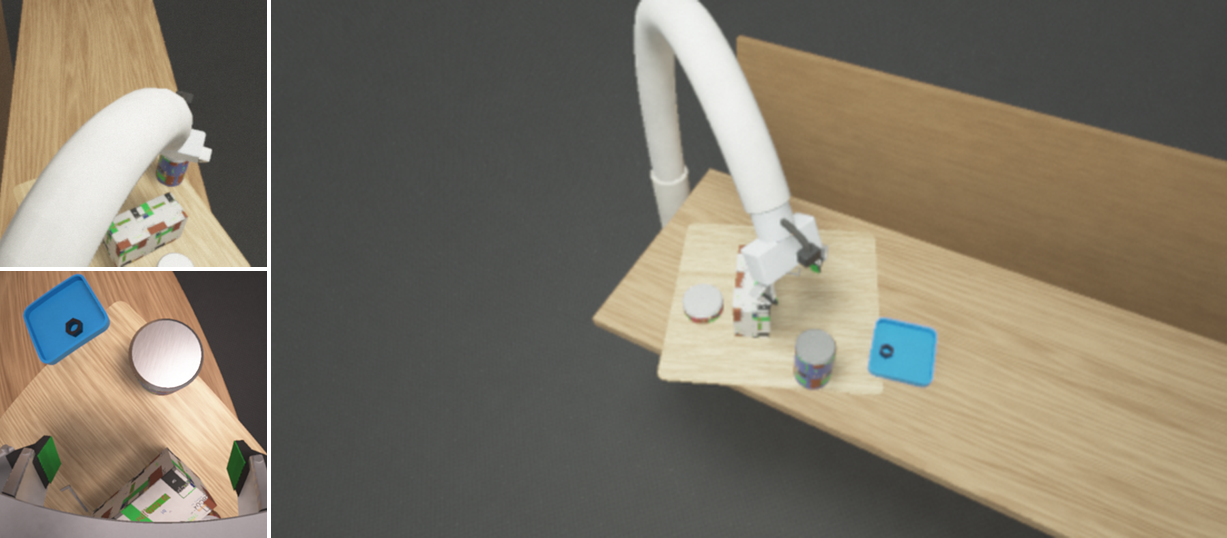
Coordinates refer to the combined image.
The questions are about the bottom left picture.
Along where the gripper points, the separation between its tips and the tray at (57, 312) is 24.3 centimeters.
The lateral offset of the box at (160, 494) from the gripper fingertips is 1.2 centimeters to the right.
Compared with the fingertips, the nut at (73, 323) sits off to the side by 12.8 centimeters to the left.
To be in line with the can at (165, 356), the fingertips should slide 1.5 centimeters to the right.
